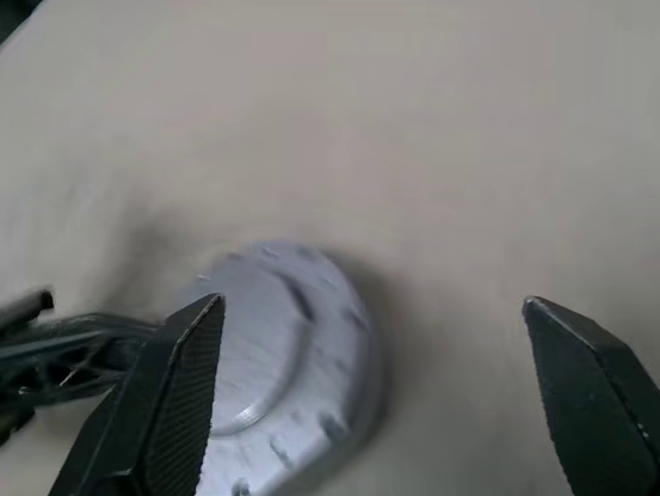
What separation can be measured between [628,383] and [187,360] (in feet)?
0.23

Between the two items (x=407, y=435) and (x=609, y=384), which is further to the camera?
(x=407, y=435)

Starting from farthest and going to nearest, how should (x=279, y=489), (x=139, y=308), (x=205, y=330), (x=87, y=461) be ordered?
(x=139, y=308) > (x=279, y=489) > (x=205, y=330) > (x=87, y=461)

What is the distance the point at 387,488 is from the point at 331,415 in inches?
1.29

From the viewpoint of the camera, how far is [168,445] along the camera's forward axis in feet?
0.23

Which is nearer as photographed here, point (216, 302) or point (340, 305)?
point (216, 302)

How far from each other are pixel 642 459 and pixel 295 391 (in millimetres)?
84

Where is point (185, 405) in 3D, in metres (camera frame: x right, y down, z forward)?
(-0.023, 0.025, 0.076)

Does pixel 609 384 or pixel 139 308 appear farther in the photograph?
pixel 139 308

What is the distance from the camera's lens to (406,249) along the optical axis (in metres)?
0.18

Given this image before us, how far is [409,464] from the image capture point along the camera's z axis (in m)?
0.14

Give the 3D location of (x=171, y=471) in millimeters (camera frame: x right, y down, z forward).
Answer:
(-23, 33, 70)

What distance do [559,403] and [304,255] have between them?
0.295ft

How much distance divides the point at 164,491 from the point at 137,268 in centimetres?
19.5

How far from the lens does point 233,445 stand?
0.13m

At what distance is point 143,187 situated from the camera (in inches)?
11.13

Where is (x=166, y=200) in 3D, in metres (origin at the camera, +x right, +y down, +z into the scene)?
(-0.092, -0.027, 0.265)

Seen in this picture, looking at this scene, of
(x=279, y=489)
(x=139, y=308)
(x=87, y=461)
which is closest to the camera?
(x=87, y=461)

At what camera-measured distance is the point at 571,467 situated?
0.08 m

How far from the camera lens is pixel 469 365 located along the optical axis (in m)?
0.14

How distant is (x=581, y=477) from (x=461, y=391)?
6.4cm

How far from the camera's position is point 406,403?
148 mm

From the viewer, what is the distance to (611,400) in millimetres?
71
